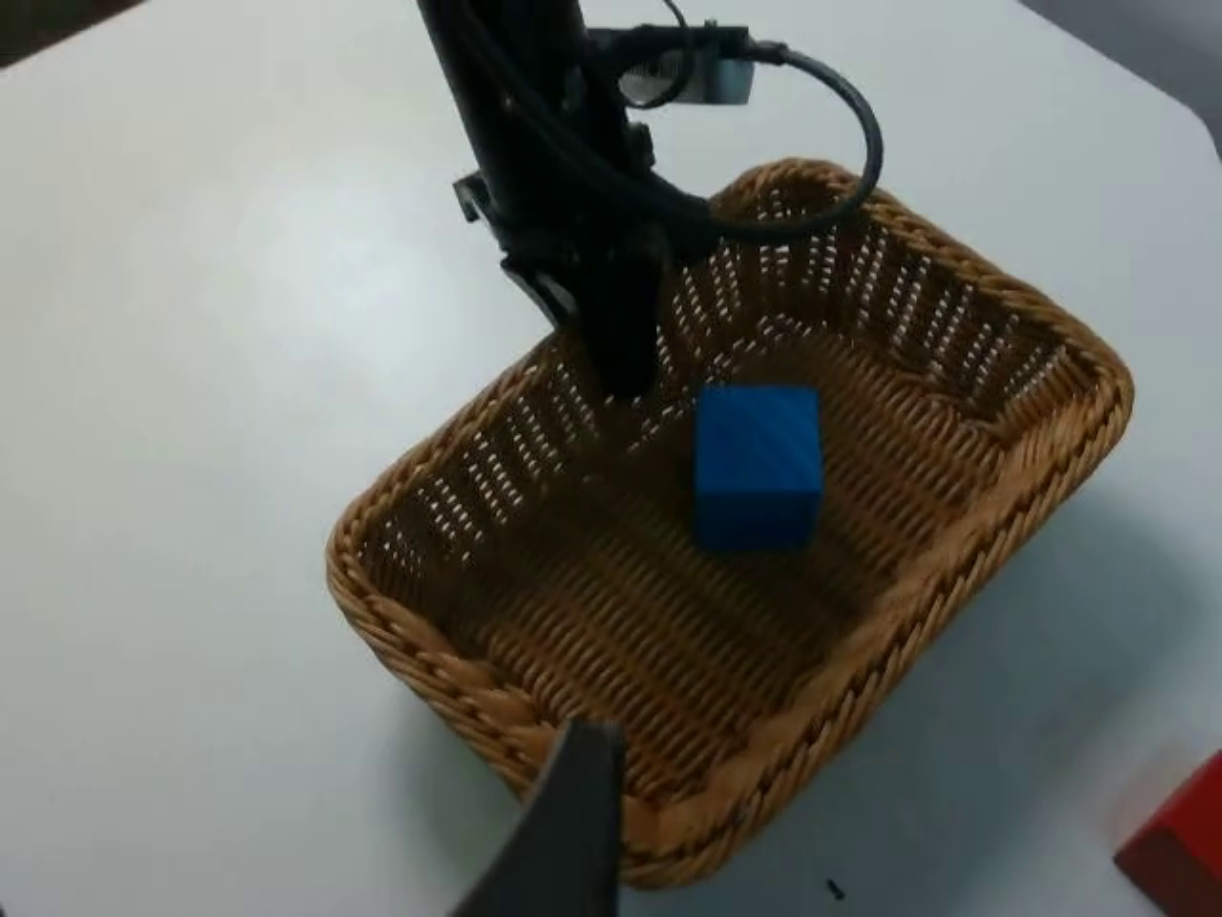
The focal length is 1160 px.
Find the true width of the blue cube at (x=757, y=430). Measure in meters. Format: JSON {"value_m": 0.050}
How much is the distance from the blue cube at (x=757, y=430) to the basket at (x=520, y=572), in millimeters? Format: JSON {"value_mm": 120}
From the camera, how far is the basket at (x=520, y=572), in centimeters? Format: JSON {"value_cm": 50.7}
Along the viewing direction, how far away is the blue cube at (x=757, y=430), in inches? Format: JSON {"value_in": 18.7}
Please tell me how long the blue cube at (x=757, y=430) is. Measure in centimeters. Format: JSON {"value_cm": 7.1}
